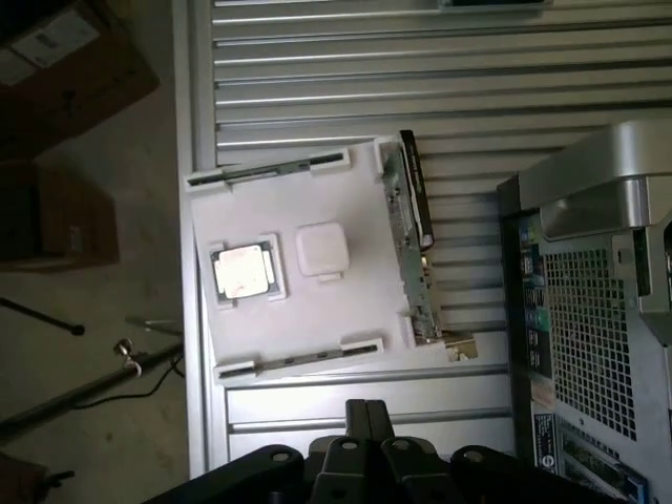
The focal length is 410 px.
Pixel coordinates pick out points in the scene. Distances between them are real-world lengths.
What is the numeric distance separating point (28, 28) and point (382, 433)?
1148mm

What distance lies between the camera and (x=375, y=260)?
37.0 centimetres

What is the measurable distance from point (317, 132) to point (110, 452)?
1264 millimetres

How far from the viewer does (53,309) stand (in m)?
1.239

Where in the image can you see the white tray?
(347, 305)

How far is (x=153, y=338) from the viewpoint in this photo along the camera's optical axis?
1.218 metres

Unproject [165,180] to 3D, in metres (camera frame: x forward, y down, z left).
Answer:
(1.246, -0.233, 0.514)

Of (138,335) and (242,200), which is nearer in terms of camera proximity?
(242,200)

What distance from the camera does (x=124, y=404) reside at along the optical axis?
1221mm

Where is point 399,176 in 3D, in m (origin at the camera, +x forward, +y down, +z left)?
(0.316, -0.061, -0.049)

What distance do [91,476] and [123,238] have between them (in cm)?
71.2

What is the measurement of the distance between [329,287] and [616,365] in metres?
0.218

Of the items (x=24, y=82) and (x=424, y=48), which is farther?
(x=24, y=82)

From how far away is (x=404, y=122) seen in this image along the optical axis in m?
0.388

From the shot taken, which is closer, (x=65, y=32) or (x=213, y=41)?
(x=213, y=41)

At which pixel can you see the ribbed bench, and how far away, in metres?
(420, 64), 0.390 metres

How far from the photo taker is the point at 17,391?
1229mm

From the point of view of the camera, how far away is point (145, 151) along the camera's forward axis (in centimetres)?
125.6

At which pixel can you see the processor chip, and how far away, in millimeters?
[245, 270], 359 millimeters

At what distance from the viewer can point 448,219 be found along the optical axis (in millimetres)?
384
